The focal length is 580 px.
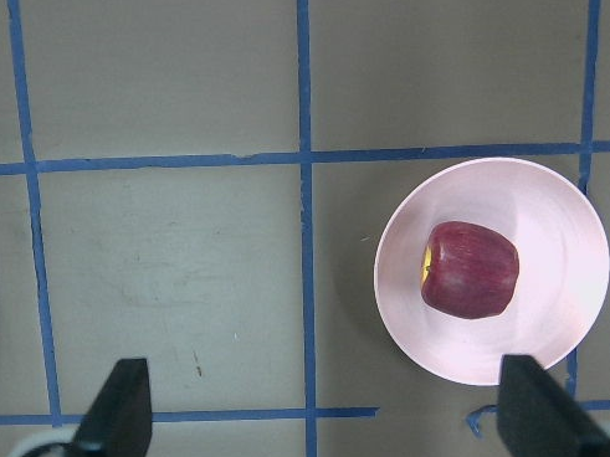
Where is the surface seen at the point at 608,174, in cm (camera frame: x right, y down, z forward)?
(26.2, -4.7, 51.4)

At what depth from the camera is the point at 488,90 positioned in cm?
49.9

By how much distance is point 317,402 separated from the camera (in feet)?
1.779

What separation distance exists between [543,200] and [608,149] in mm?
73

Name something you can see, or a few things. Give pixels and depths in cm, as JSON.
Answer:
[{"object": "plate", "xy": [550, 203], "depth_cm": 50.2}, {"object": "apple", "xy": [471, 268], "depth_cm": 44.4}]

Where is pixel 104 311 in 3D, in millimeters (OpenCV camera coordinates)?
(-182, 75, 522)

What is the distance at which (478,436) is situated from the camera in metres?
0.551

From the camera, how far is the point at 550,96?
1.646 ft

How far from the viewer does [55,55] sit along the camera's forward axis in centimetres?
48.3

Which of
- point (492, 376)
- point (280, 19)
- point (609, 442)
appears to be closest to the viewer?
point (609, 442)

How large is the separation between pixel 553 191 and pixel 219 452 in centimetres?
38.2

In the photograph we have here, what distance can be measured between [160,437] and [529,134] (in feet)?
1.419

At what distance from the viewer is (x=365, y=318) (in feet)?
1.738

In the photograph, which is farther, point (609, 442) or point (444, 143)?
point (444, 143)

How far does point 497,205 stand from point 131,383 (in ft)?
1.435

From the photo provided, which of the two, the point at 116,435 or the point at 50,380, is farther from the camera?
the point at 50,380

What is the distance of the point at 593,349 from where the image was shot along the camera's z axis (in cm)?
54.1

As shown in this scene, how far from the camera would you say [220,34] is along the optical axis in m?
0.484
